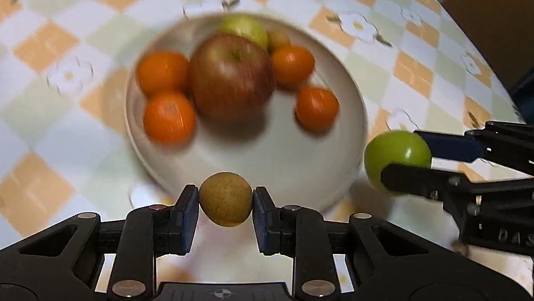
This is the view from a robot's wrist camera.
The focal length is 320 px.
Would the small tan-yellow fruit seen at column 224, row 192 need a longer hook than the green apple seen at column 233, row 21 to pull it in to the camera?
no
With a depth crop keeping only points closer than some threshold, which of the small tan-yellow fruit seen at column 224, row 192 or the green apple seen at column 233, row 21 could be kept while the other is removed?
the small tan-yellow fruit
If you swept your eyes down from the top edge of the picture, which of the green apple seen at column 233, row 21 or the red apple seen at column 231, row 72 would you come to first?
the green apple
If detections are sorted by top-left-origin y in descending order, which comes first, the green apple seen at column 233, row 21 or the small tan-yellow fruit seen at column 224, row 192?
the small tan-yellow fruit
